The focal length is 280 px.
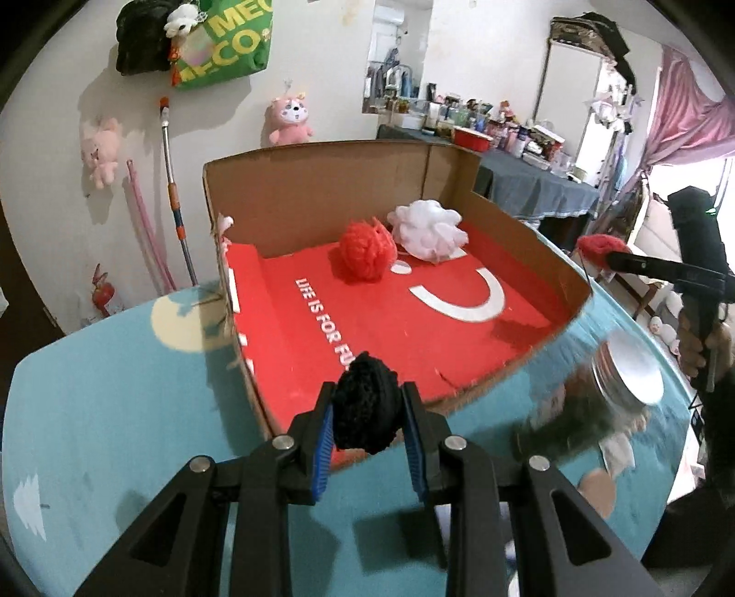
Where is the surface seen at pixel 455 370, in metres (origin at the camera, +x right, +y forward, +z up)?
(0.077, 0.239, -0.046)

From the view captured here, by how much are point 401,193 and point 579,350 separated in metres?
0.316

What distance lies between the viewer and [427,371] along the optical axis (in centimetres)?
23.7

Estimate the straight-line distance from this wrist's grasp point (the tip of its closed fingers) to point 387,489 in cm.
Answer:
9.5

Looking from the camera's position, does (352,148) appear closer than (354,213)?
Yes

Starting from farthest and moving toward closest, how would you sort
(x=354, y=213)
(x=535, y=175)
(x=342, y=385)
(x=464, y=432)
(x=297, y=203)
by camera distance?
(x=535, y=175) → (x=354, y=213) → (x=297, y=203) → (x=464, y=432) → (x=342, y=385)

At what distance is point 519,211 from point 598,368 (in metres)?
0.968

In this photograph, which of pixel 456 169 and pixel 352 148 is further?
pixel 456 169

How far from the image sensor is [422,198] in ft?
1.244

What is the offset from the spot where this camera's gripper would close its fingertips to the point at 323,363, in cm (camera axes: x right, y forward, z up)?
(-3.8, 10.5, -0.3)

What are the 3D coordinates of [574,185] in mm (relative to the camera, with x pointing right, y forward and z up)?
(1006, 982, 651)

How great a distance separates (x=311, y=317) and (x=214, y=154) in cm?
100.6

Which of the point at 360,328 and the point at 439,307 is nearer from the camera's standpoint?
the point at 360,328

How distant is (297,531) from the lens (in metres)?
0.143

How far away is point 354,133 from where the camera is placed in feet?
3.461

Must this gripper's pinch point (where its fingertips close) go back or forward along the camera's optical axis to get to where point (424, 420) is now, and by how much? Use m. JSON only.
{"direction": "back", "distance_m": 0.039}

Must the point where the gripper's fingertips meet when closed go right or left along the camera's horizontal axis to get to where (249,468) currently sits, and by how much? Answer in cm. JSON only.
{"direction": "left", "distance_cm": 3.3}

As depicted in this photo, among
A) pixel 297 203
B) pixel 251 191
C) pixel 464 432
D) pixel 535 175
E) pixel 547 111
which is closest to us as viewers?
pixel 464 432

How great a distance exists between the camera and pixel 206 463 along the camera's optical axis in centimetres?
6.5

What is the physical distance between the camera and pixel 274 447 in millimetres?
77

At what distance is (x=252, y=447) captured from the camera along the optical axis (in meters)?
0.180

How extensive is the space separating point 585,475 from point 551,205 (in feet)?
3.772

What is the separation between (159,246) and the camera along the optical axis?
944 mm

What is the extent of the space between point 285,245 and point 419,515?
314mm

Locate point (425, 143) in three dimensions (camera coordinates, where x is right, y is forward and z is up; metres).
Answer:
(0.074, 0.313, 0.230)

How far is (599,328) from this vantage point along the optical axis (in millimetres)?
314

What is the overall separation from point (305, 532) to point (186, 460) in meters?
0.104
